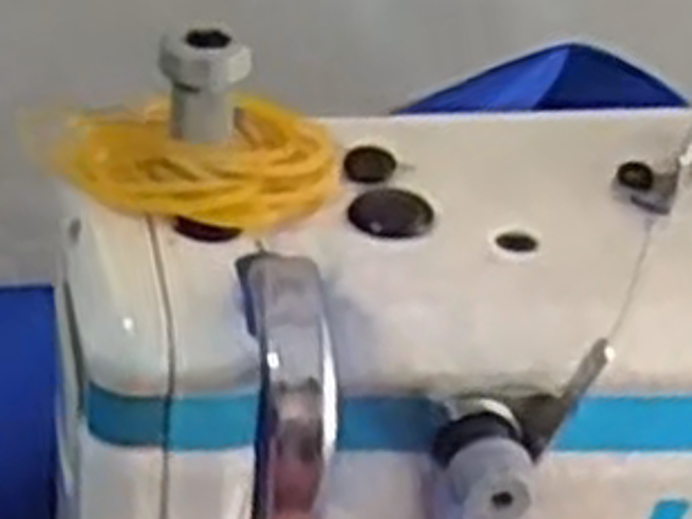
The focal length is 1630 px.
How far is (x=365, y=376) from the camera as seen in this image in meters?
0.293

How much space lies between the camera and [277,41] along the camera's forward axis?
0.790m

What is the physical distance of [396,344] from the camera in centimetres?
29.3

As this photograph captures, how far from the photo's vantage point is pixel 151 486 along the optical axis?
302 millimetres

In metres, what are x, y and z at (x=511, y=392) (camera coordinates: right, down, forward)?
(0.030, 0.024, 0.299)

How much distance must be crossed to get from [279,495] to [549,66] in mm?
420

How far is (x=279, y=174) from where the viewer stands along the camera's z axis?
1.069 ft

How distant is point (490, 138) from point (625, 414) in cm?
7.2

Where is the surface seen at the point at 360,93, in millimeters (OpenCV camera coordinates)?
(6, -80, 797)

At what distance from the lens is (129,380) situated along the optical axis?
0.289m

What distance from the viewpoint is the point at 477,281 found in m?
0.303

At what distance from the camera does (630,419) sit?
1.007 ft

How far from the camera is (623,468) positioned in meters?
0.312

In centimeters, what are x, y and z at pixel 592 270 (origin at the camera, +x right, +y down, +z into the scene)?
(4.5, 0.2, 31.0)
